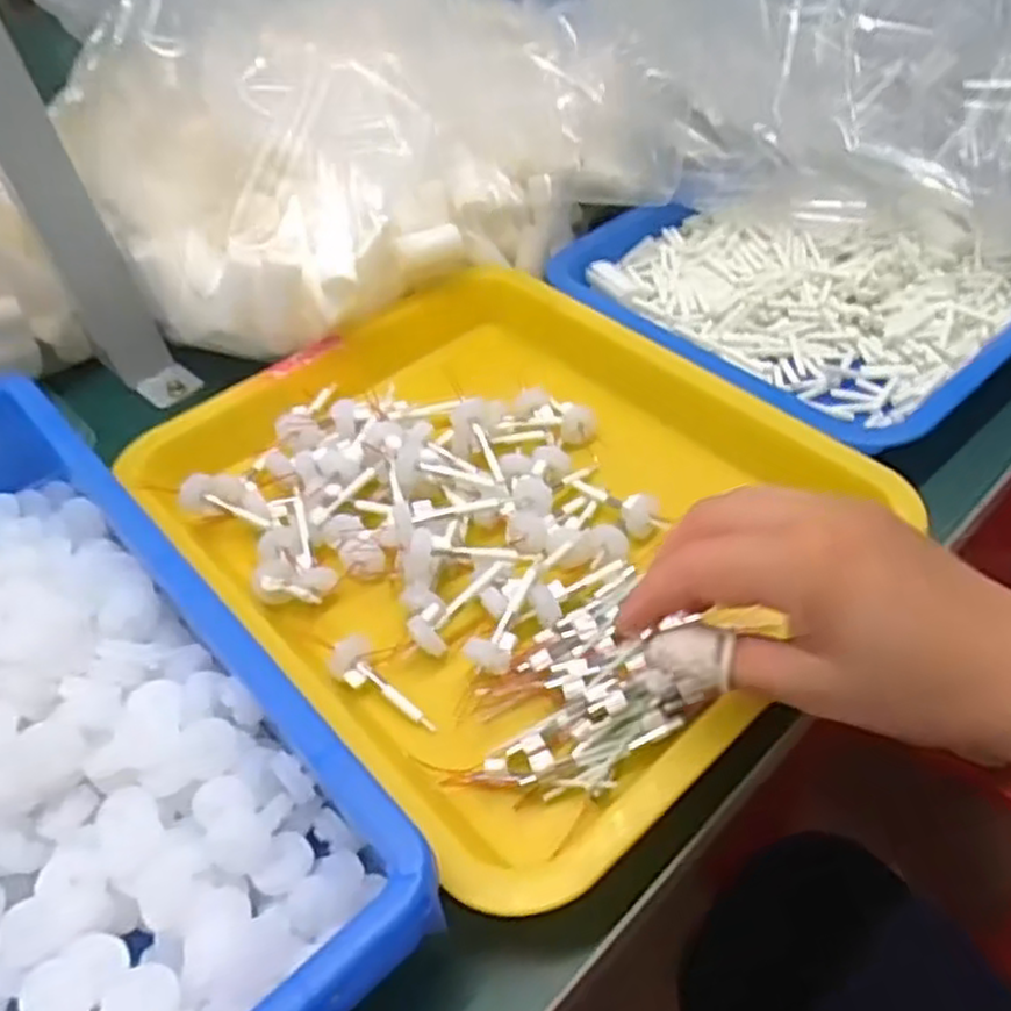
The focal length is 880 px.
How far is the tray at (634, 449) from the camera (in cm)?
42.5
